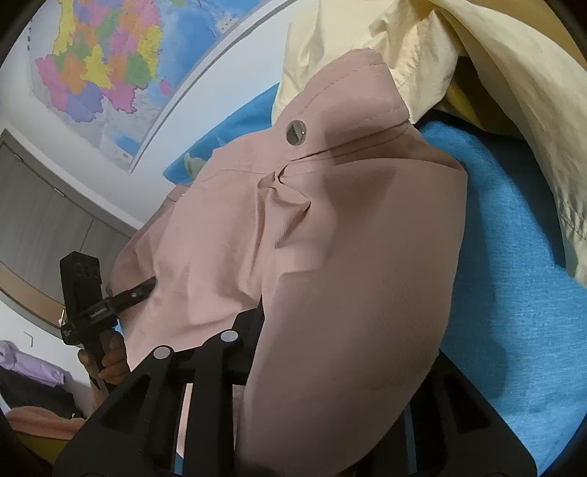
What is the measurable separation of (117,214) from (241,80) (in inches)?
52.37

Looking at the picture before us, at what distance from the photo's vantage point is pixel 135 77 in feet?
0.910

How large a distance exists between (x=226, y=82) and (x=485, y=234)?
0.392 meters

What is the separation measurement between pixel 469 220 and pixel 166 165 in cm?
69.9

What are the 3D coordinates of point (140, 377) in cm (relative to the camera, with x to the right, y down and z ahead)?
(-5.3, 4.7, 5.3)

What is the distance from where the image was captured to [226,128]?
1.232 ft

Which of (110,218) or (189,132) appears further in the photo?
(110,218)

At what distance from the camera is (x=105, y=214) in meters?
1.053

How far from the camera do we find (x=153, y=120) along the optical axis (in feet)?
1.299

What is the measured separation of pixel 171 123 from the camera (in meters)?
0.403

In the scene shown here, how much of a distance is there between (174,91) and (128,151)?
13.86 inches

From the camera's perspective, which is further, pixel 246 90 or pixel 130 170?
pixel 130 170

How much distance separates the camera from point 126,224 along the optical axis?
115.7 cm

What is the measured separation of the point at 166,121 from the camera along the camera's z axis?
399 millimetres

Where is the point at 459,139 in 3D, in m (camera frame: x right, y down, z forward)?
(0.110, -0.067, 0.114)

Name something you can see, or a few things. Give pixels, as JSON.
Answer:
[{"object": "cream garment", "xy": [367, 48]}, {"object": "pink garment", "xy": [330, 257]}, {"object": "map", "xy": [110, 73]}, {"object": "blue sheet", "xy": [514, 294]}]

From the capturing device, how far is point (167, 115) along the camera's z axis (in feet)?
1.254

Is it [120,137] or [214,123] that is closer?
[214,123]
